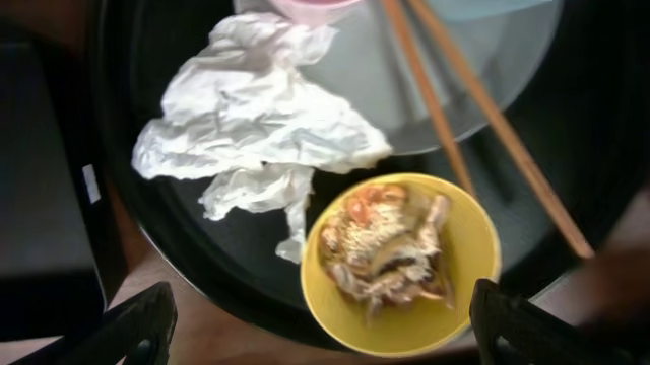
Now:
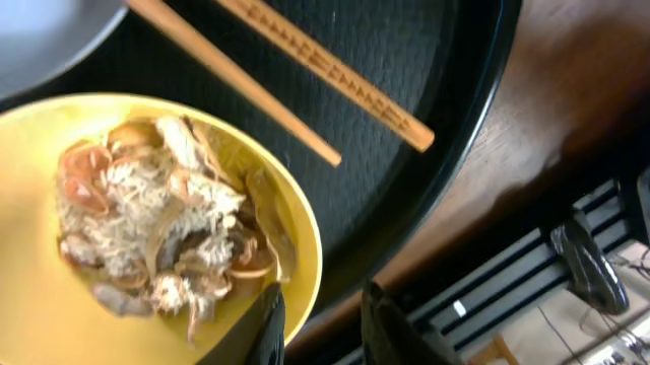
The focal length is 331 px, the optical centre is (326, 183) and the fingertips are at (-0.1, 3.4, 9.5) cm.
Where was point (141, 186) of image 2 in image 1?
[390, 219]
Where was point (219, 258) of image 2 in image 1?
[415, 278]
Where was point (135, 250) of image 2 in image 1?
[367, 252]
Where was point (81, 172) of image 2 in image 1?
[363, 198]
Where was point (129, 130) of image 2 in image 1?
[398, 187]
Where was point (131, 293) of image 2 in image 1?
[356, 276]
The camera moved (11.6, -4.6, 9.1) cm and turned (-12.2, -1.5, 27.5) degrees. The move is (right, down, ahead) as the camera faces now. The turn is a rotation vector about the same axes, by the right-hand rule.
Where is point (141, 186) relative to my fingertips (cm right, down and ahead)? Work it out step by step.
Same point in image 1: (390, 219)
Lens distortion: small
Corrected for the turn = (390, 219) rotated by (12.2, 1.5, -27.5) degrees = (392, 115)
Shift in x = 392 − 141 = 251 px
Pixels from centre = 392 − 326 = 66 px
Depth = (focal length × move right − pixels from centre × move ahead) / shift = (331 × 11.6 − 66 × 9.1) / 251 = (3839.6 − 600.6) / 251 = 3239 / 251 = 12.9 cm
Right of the camera = (x − centre x) × depth / focal length = (141 − 326) × 12.9 / 331 = -7.2 cm
Down from the camera = (y − centre y) × depth / focal length = (186 − 183) × 12.9 / 331 = 0.1 cm
Offset = (right, down, depth) − fingertips = (-7.2, 0.1, 12.9) − (-0.1, 3.4, 9.5) = (-7.1, -3.3, 3.4) cm
Would closing now pinch that exact spot? no
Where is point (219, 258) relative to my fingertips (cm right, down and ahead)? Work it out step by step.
Same point in image 1: (415, 278)
Lens distortion: small
Corrected for the turn = (415, 278) rotated by (12.2, 1.5, -27.5) degrees = (439, 156)
Shift in x = 439 − 219 = 220 px
Pixels from centre = 439 − 326 = 113 px
Depth = (focal length × move right − pixels from centre × move ahead) / shift = (331 × 11.6 − 113 × 9.1) / 220 = (3839.6 − 1028.3) / 220 = 2811.3 / 220 = 12.8 cm
Right of the camera = (x − centre x) × depth / focal length = (219 − 326) × 12.8 / 331 = -4.1 cm
Down from the camera = (y − centre y) × depth / focal length = (258 − 183) × 12.8 / 331 = 2.9 cm
Offset = (right, down, depth) − fingertips = (-4.1, 2.9, 12.8) − (-0.1, 3.4, 9.5) = (-4.0, -0.5, 3.3) cm
Would closing now pinch that exact spot? no
